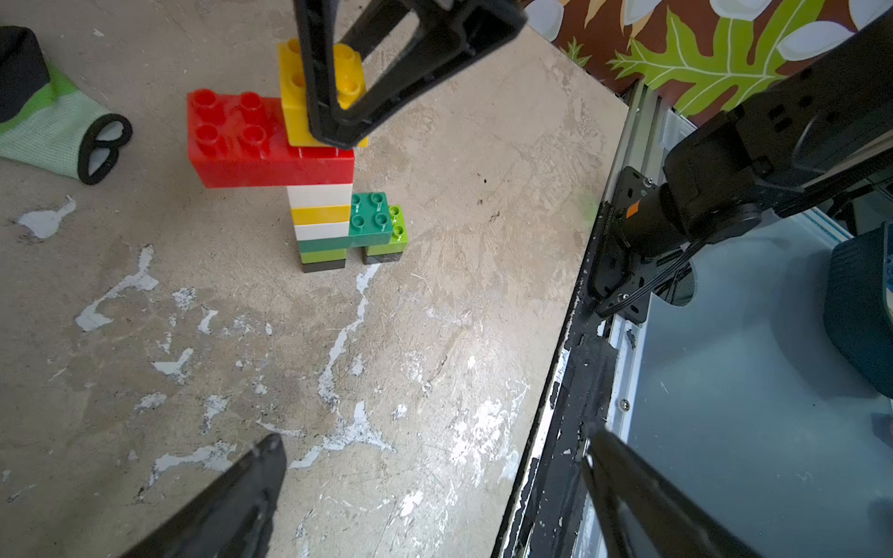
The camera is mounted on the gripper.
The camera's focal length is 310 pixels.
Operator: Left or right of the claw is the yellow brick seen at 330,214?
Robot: Left.
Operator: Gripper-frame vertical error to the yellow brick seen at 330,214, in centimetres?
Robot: 3.6 centimetres up.
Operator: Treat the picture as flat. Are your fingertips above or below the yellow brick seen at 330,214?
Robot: Below.
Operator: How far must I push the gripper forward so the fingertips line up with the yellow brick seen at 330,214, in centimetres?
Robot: 11.2 centimetres.
